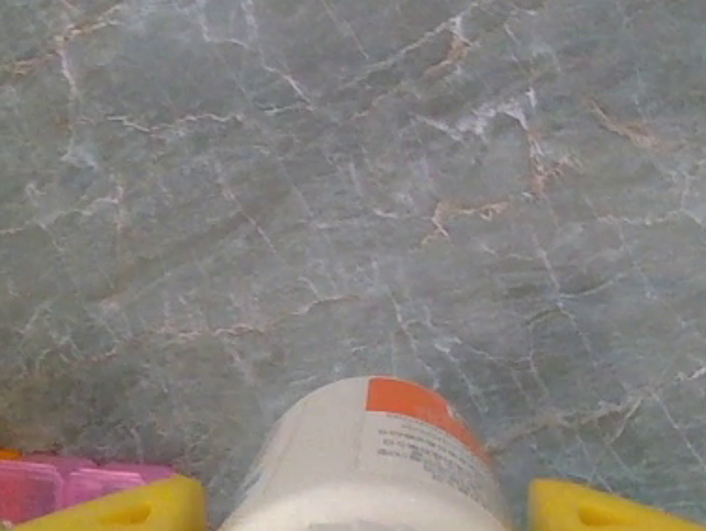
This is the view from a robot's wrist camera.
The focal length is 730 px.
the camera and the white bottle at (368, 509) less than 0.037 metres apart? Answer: no
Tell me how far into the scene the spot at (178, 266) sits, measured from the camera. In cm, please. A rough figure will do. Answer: 24 centimetres.
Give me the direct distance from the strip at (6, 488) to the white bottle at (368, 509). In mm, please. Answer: Around 187 millimetres.
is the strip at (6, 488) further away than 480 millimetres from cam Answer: no
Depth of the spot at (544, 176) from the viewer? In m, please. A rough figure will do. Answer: The spot at (544, 176) sits about 0.21 metres away.
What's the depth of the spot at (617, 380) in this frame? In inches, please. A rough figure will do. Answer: The camera is 8 inches from the spot at (617, 380).
